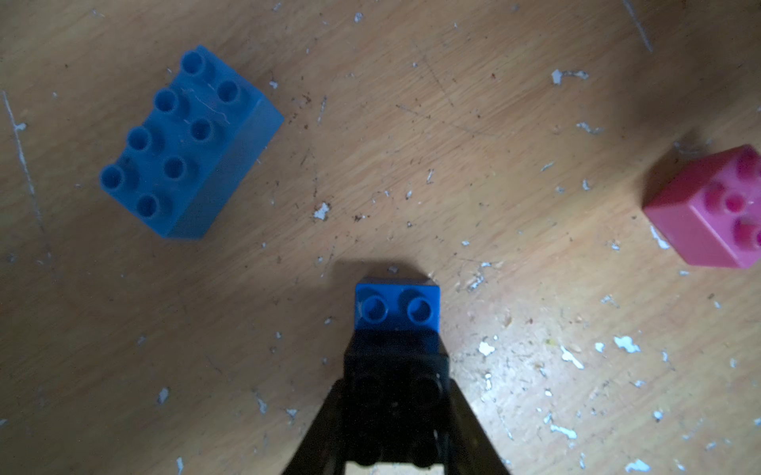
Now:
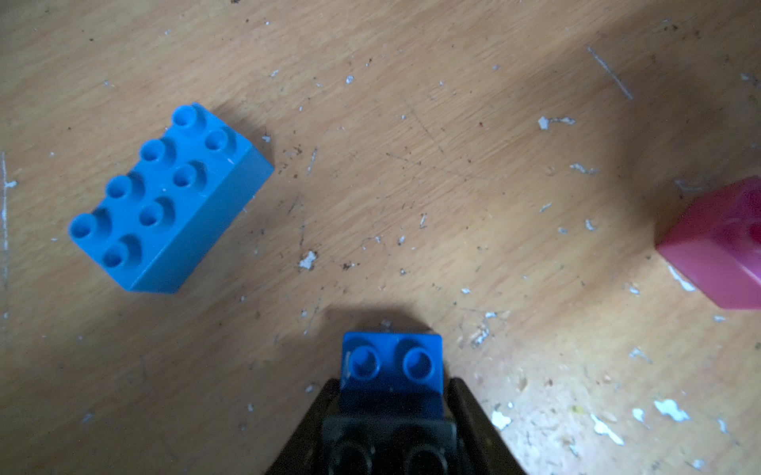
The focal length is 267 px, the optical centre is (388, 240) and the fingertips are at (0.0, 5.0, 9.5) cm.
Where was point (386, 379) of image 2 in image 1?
[393, 321]
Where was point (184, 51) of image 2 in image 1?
out of view
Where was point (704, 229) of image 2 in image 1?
[688, 194]
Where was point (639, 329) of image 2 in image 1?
[613, 280]
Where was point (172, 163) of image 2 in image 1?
[187, 114]
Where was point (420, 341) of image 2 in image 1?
[421, 291]
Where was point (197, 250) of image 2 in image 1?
[218, 200]
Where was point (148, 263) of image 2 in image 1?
[178, 213]
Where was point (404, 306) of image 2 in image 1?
[409, 255]
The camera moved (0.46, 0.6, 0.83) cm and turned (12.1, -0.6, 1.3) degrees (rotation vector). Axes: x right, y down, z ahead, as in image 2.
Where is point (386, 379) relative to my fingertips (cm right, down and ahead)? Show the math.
Same point in image 1: (393, 321)
Lens distortion: small
Corrected for the turn = (393, 321) rotated by (-12.1, 0.6, -1.3) degrees = (399, 388)
Disparity in x = 399 - 386 = 13 px
Pixels from centre = 399 - 388 = 11 px
Depth = (focal length · move right - pixels from centre · move ahead) / disparity = (267 · 0.46 - 11 · 0.83) / 13 = (122.82 - 9.13) / 13 = 113.69 / 13 = 8.7 cm
Right of the camera ≈ -0.1 cm
Down from the camera ≈ 4.3 cm
Offset = (right, down, depth) - fingertips = (-0.1, 4.3, 8.7) - (0.0, 5.0, 9.5) = (-0.1, -0.7, -0.8) cm
Between the fingers? maybe
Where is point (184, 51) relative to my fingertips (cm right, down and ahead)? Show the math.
Same point in image 1: out of view, so can't triangulate
Depth by eye ≈ 12.5 cm
Right of the camera ≈ -9.6 cm
Down from the camera ≈ -8.3 cm
Offset = (right, down, depth) - fingertips = (-9.6, -8.3, 12.5) - (0.0, 5.0, 9.5) = (-9.6, -13.3, 3.0) cm
Between the fingers? no
